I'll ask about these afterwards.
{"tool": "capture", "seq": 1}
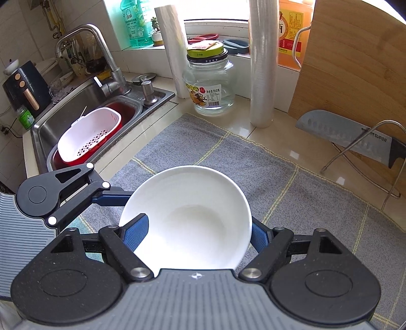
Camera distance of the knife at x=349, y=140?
8.6 inches.
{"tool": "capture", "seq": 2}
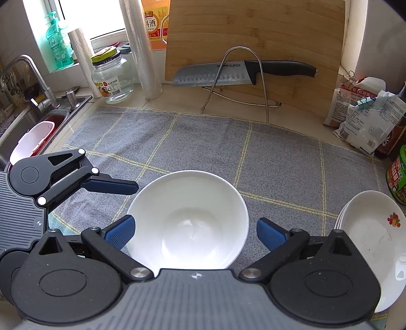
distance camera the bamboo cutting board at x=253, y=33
10.4 inches.
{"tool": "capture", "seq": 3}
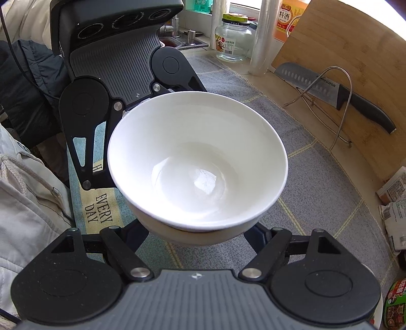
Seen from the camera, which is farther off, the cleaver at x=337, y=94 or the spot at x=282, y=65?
The spot at x=282, y=65.
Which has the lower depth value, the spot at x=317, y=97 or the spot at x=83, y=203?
The spot at x=83, y=203.
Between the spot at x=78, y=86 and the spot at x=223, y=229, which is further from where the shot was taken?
The spot at x=78, y=86.
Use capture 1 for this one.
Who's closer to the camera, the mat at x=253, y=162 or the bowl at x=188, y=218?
The bowl.
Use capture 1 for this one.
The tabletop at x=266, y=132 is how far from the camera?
13.9 inches.
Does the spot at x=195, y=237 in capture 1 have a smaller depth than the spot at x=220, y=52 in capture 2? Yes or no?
Yes.
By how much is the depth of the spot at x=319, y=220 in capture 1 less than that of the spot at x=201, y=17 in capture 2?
2.0 inches.
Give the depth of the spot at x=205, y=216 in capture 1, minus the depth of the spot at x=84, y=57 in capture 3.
2.2 inches.
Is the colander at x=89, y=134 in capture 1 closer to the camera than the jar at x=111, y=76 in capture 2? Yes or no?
No.
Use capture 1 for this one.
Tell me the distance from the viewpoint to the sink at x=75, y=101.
29.3 inches.
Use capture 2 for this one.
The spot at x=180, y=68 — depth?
14.4 inches.
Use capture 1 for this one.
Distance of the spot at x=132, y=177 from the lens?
13.3 inches.
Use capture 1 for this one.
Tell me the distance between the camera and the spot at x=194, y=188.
6.4 inches.
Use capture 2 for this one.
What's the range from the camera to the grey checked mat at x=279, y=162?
11.9 inches.
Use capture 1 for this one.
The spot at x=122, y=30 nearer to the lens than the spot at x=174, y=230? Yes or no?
No.
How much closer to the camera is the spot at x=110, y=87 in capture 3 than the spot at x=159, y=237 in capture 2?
2.3 inches.
